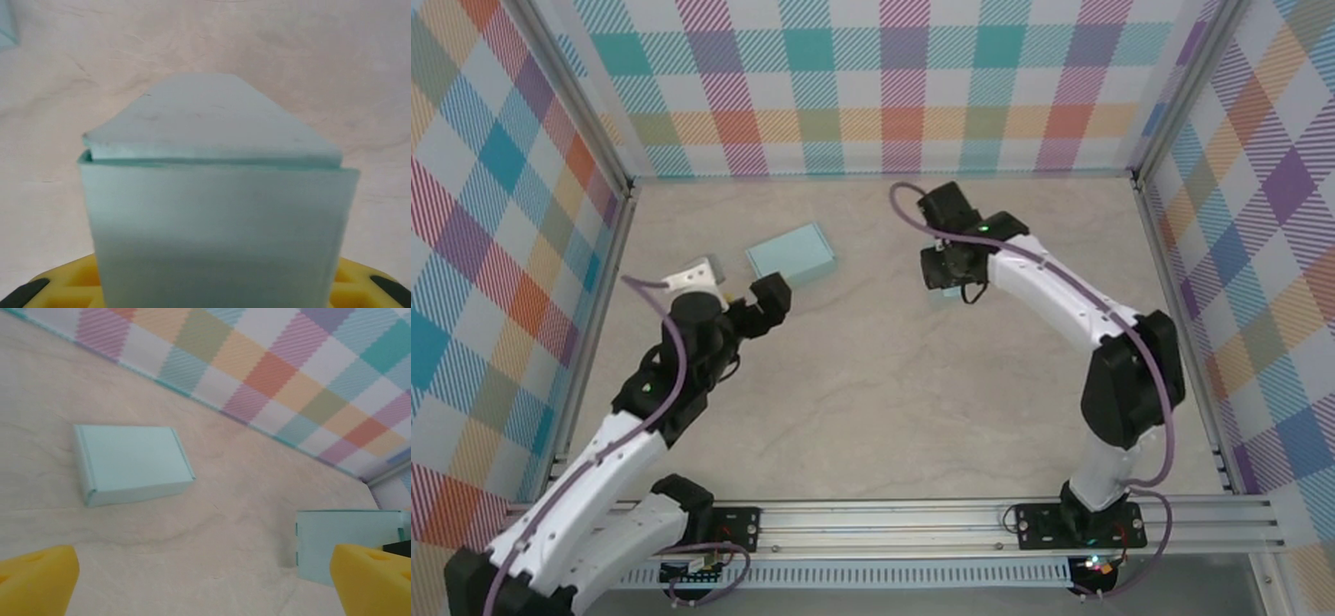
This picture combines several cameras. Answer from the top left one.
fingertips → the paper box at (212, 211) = 5.3 cm
